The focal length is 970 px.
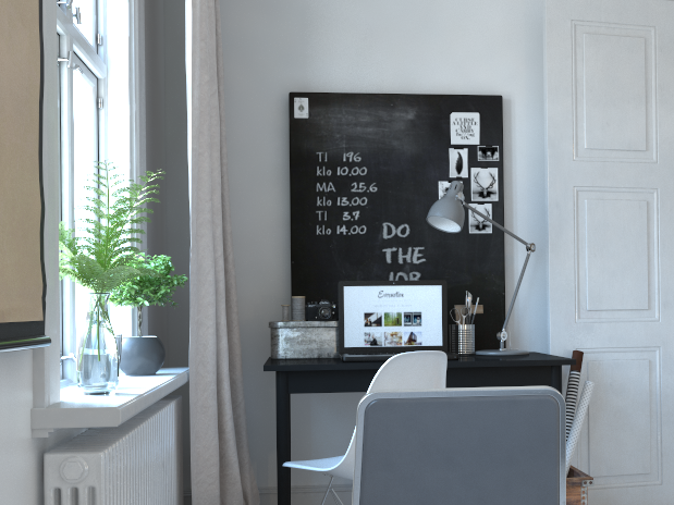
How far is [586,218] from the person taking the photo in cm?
421

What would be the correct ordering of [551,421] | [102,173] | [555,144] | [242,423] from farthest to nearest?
[555,144], [242,423], [102,173], [551,421]

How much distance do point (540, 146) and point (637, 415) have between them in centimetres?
130

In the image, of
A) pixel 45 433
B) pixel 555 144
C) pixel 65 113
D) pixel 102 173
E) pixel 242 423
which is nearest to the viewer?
pixel 45 433

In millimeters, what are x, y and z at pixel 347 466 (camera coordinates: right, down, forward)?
(33, 663, 2972)

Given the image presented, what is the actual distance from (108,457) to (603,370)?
261 centimetres

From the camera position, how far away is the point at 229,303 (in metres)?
3.96

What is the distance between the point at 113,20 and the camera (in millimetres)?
3434

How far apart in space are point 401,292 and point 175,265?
3.37 feet

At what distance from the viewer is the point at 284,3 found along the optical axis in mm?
4371

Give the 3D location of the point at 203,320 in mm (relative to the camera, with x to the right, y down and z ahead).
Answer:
(-471, 243, 3468)

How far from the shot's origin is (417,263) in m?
4.26

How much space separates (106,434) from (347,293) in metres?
1.61

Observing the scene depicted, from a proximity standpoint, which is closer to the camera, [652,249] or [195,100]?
[195,100]

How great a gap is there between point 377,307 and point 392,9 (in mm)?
1396

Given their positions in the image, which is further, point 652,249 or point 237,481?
point 652,249

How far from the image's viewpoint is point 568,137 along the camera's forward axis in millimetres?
4215

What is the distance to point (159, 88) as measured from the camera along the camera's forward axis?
4.17 metres

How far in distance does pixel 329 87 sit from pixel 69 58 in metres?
1.68

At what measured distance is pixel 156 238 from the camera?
3993mm

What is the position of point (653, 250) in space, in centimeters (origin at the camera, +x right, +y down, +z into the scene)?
(143, -1, 427)

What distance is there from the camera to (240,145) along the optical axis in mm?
4325

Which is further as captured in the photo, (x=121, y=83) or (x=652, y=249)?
(x=652, y=249)
